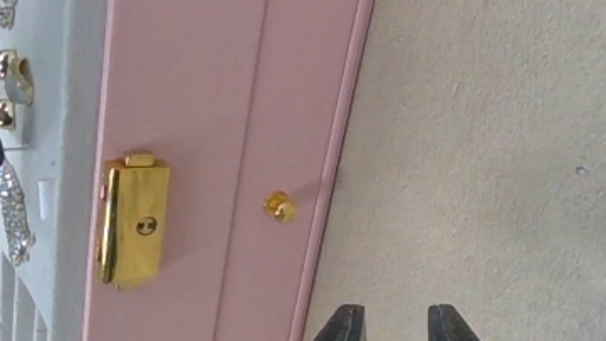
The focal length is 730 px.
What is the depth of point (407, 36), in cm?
20.7
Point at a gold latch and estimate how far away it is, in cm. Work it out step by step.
Pixel: (135, 180)
Edges: (102, 218), (165, 223)
Span in pixels = sqrt((165 - 102)^2 + (223 - 218)^2) = 63 px
Actual span ≈ 1.6 cm
Distance from the camera = focal length * actual span / span in pixels = 730 * 1.6 / 63 = 18.5 cm
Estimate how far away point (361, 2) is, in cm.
21.1
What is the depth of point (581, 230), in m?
0.171
